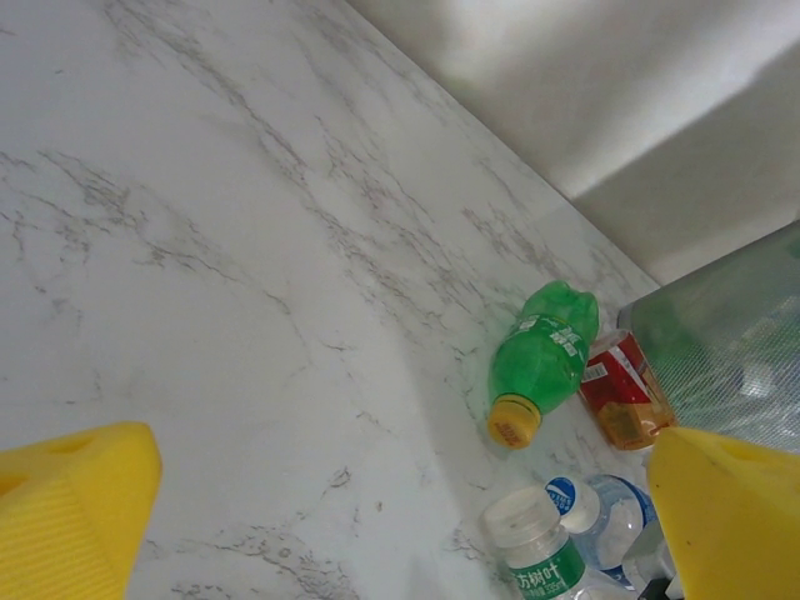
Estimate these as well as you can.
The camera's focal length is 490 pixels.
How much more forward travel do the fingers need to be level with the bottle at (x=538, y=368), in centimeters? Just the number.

19.5

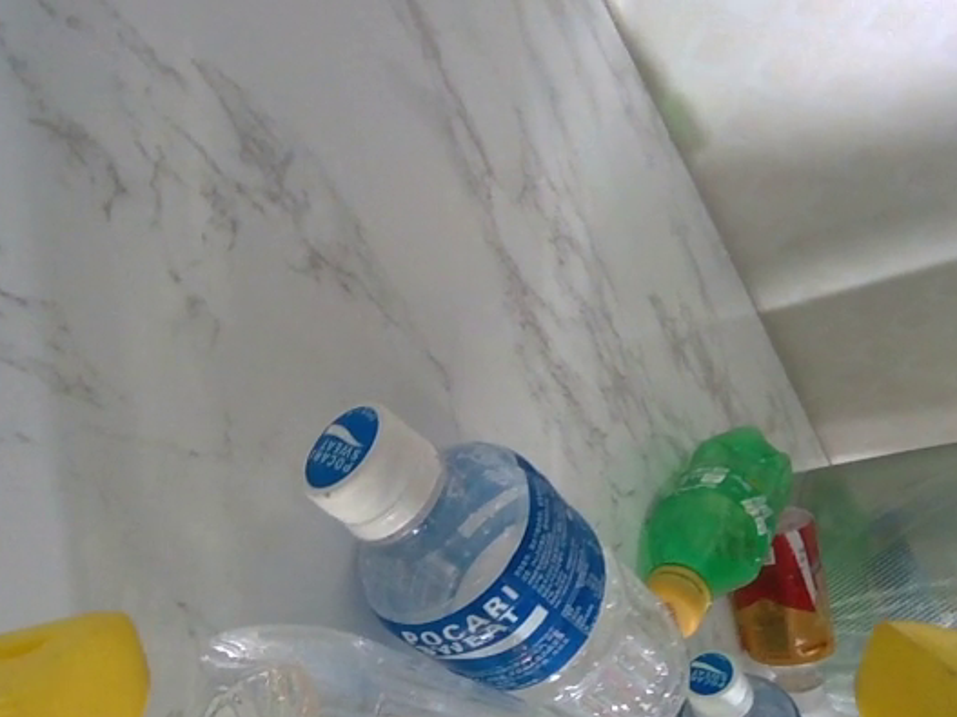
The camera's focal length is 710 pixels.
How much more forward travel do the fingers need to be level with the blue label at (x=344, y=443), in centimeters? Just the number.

8.5

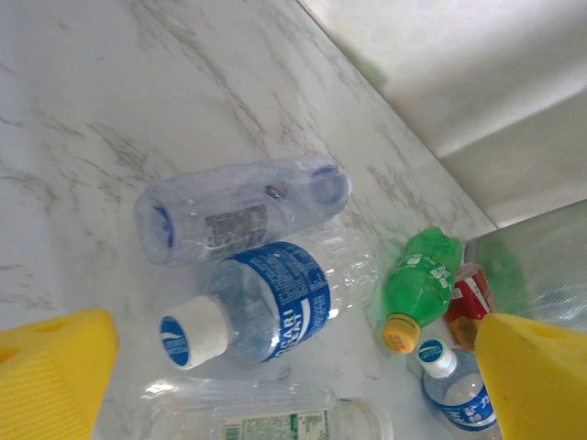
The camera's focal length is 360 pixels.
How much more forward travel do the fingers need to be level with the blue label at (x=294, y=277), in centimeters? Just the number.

8.8

